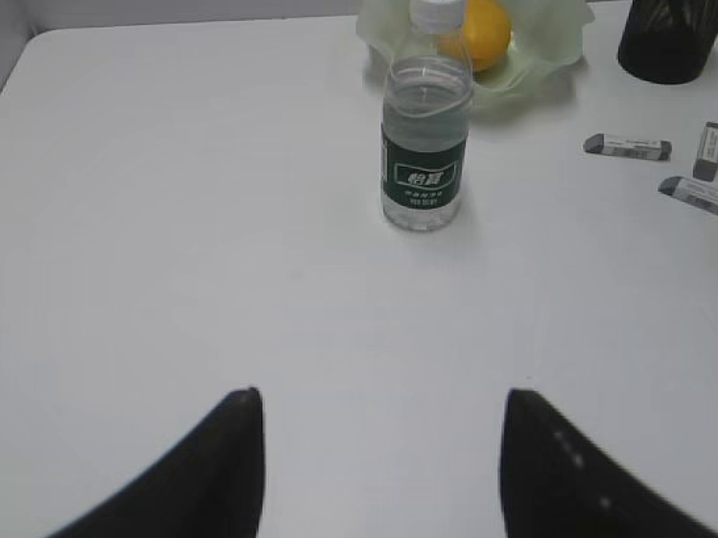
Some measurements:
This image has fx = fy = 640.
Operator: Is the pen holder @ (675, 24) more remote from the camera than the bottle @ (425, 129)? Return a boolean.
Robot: true
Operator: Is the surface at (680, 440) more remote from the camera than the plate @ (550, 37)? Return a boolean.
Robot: false
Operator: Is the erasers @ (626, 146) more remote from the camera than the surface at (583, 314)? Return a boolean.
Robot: true
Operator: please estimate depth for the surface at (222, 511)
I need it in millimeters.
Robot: 93
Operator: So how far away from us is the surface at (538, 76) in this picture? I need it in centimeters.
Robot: 54.6
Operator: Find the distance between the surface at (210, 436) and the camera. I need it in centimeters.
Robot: 9.8
